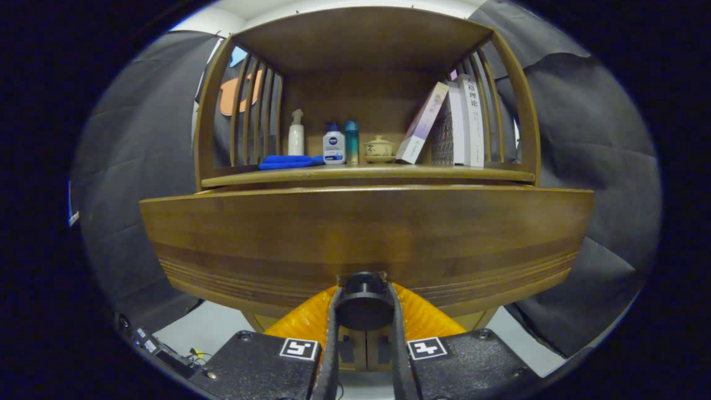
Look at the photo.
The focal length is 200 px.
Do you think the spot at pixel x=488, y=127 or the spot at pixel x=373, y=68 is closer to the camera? spot at pixel x=488, y=127
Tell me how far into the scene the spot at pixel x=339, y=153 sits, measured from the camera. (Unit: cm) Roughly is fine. 53
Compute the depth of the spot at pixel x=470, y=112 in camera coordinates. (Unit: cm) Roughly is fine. 35
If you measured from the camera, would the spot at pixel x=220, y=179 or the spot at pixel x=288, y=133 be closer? spot at pixel x=220, y=179
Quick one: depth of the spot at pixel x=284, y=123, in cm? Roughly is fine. 56
